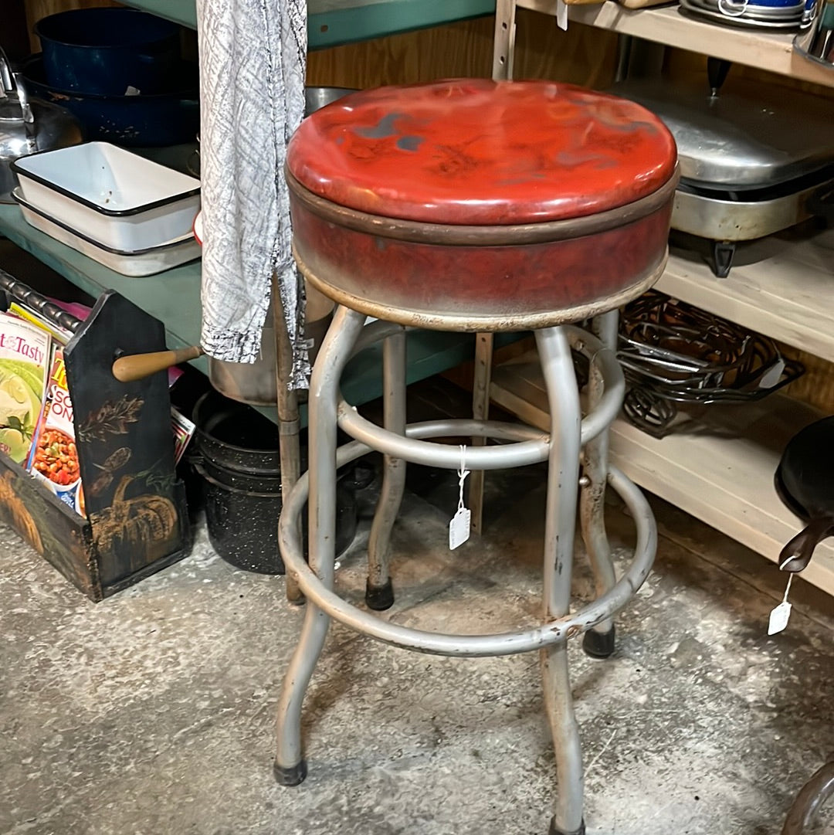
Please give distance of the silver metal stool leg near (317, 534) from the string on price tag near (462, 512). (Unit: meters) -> 0.14 metres
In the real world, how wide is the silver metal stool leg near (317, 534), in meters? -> 0.02 metres
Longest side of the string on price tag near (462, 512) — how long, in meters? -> 0.10 metres
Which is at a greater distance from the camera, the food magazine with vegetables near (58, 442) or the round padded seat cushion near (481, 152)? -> the food magazine with vegetables
